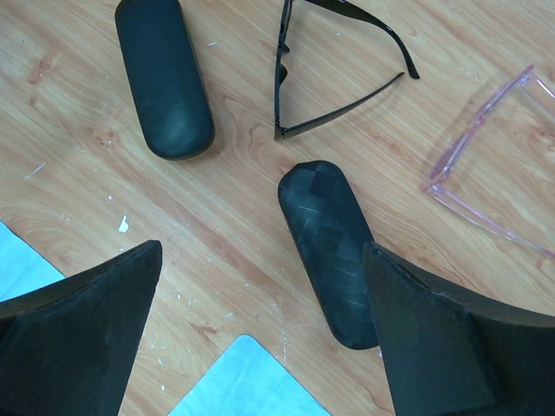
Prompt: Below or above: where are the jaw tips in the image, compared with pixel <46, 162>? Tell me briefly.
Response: In the image, the jaw tips are below pixel <46, 162>.

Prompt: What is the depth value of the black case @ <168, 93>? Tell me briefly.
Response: About 278 millimetres.

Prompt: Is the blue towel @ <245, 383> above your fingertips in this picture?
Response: No.

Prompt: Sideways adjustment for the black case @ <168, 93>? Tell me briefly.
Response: 82 millimetres left, more or less.

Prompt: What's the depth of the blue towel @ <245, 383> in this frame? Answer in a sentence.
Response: I'd estimate 284 millimetres.

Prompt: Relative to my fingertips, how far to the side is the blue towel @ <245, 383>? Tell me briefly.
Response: Estimate: 18 millimetres left.

